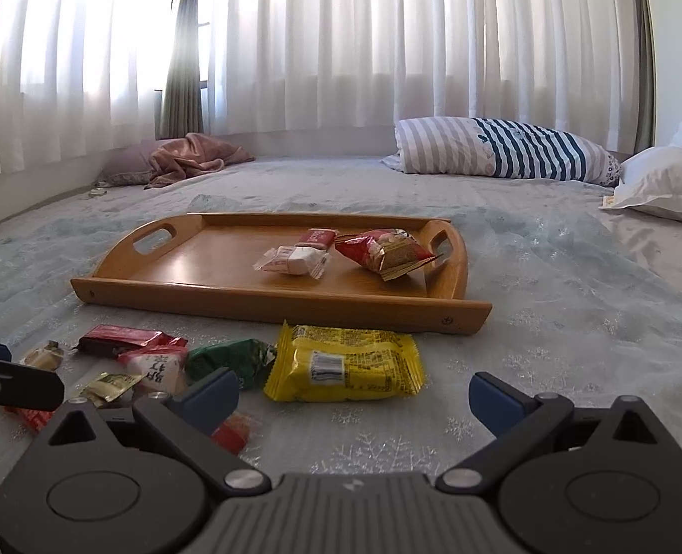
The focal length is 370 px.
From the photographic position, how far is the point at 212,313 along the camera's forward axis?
0.27 m

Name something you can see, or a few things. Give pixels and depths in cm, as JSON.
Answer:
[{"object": "wooden tray", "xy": [199, 268], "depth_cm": 35.7}, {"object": "yellow pack", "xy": [347, 364], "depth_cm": 19.3}]

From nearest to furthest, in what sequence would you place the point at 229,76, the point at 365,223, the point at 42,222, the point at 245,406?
the point at 245,406 < the point at 365,223 < the point at 42,222 < the point at 229,76

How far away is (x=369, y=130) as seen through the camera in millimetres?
1602

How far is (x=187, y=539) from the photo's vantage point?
0.04m

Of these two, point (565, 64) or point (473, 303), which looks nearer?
point (473, 303)

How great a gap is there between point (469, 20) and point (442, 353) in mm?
1656

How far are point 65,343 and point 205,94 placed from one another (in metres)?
1.74

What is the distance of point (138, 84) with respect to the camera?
128.0cm

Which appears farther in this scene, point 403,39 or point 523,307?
point 403,39

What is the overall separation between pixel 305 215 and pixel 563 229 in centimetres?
32.6

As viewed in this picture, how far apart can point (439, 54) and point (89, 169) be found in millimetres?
1521

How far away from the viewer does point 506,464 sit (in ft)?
0.19

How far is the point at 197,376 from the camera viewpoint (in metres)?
0.19

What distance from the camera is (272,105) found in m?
1.63

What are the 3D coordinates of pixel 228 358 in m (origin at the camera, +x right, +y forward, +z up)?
(-0.061, 0.193, -0.044)

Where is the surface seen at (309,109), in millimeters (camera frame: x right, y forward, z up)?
(-149, 1604, 771)

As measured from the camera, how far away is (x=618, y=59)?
1.18 metres
